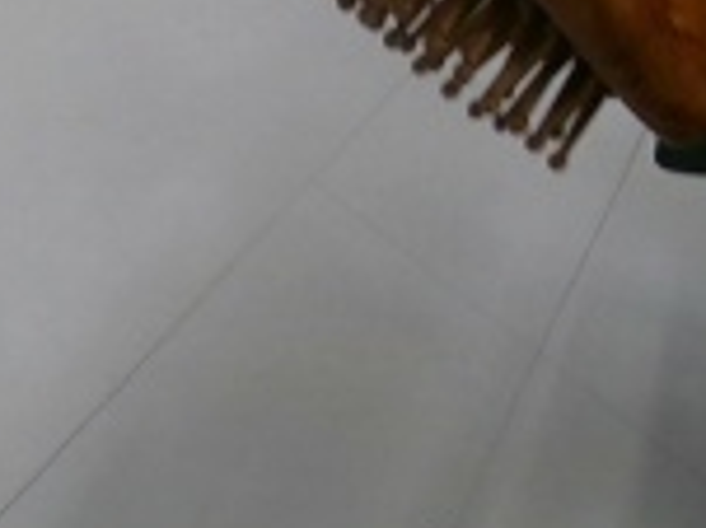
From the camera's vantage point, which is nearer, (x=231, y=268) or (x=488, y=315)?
(x=231, y=268)

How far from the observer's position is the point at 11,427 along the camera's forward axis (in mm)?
233

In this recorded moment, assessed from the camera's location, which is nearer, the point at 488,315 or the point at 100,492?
the point at 100,492

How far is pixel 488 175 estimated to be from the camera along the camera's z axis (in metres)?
0.387

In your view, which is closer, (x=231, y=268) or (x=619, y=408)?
(x=231, y=268)

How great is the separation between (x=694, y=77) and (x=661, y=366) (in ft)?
0.766

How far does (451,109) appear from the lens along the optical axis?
403mm

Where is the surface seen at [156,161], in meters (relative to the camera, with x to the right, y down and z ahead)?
(-0.061, -0.032, 0.310)

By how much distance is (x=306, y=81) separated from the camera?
0.370 m

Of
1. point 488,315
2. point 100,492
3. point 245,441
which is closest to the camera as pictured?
point 100,492

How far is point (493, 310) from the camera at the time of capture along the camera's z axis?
13.42 inches

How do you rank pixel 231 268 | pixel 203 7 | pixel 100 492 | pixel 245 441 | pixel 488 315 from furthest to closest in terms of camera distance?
pixel 203 7 → pixel 488 315 → pixel 231 268 → pixel 245 441 → pixel 100 492

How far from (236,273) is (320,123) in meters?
0.084

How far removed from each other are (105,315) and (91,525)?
6.0cm

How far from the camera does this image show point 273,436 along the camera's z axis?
26.8cm

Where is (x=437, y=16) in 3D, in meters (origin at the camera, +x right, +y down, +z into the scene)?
(0.010, -0.032, 0.133)

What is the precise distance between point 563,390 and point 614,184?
0.121 meters

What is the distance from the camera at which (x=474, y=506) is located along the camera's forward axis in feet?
0.938

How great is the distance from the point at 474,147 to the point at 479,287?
2.84 inches

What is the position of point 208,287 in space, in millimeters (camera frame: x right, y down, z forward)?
(-42, 7, 288)

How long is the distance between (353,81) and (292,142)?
5.1cm

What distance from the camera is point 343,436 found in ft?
0.915

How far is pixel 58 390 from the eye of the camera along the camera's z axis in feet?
0.802
